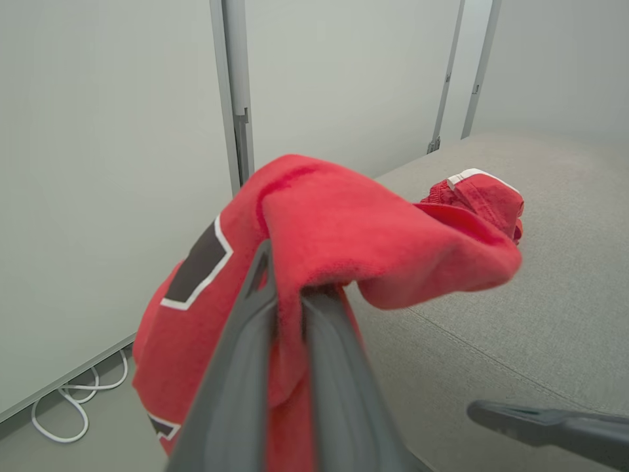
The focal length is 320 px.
depth reading for the grey seat at pixel <564, 295> (cm) ... 40.3
sensor-to-surface at <30, 177> distance (cm) ... 44.5
lens-to-surface at <68, 65> distance (cm) ... 43.0
distance from the surface at <21, 191> to the grey seat at pixel <564, 295> (cm) ... 76.0
